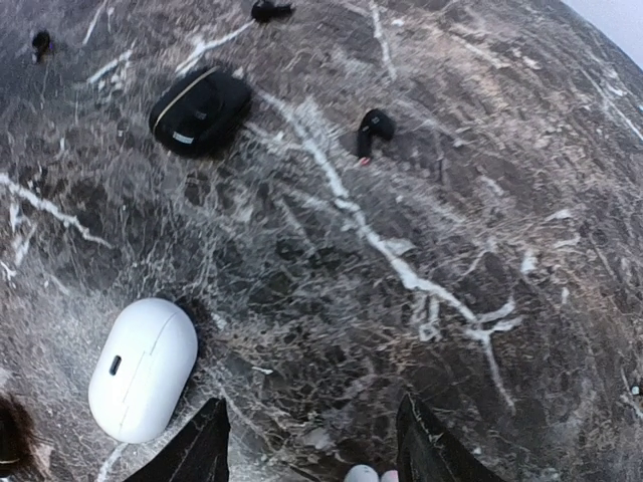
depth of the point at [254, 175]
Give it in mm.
169
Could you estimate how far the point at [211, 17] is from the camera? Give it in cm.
20.6
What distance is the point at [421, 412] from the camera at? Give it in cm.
8.0
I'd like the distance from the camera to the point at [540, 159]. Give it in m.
0.178
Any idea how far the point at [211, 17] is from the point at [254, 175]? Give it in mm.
141
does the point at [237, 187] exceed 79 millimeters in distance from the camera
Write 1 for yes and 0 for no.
1
